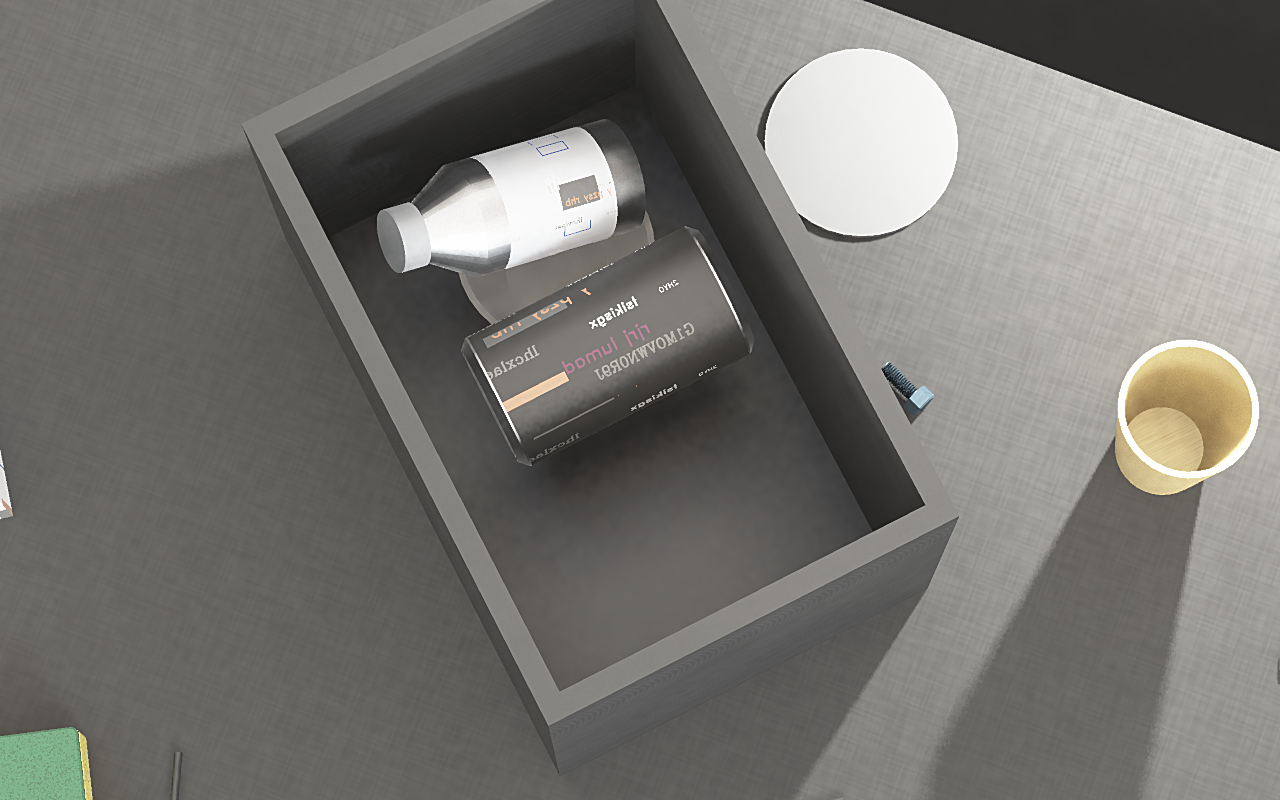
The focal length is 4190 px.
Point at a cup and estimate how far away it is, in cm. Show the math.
Location: (1183, 416)
Edges: (1115, 445), (1250, 378)
Apparent span = sqrt((1250 - 1115)^2 + (445 - 378)^2) = 151 px
True span: about 7.1 cm
Distance = focal length * true span / apparent span = 4190 * 7.1 / 151 = 197.0 cm
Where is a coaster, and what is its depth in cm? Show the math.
Location: (862, 142)
Edges: (819, 58), (909, 225)
Apparent span = sqrt((909 - 819)^2 + (225 - 58)^2) = 190 px
True span: about 9.6 cm
Distance = focal length * true span / apparent span = 4190 * 9.6 / 190 = 211.7 cm
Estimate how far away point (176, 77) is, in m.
2.08
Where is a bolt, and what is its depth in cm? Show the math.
Location: (908, 389)
Edges: (884, 365), (925, 406)
Apparent span = sqrt((925 - 884)^2 + (406 - 365)^2) = 58 px
True span: about 2.9 cm
Distance = focal length * true span / apparent span = 4190 * 2.9 / 58 = 209.5 cm
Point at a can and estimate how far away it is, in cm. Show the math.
Location: (608, 345)
Edges: (489, 406), (729, 283)
Apparent span = sqrt((729 - 489)^2 + (406 - 283)^2) = 270 px
True span: about 12.2 cm
Distance = focal length * true span / apparent span = 4190 * 12.2 / 270 = 189.3 cm
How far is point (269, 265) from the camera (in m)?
2.06
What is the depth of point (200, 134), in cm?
207.7
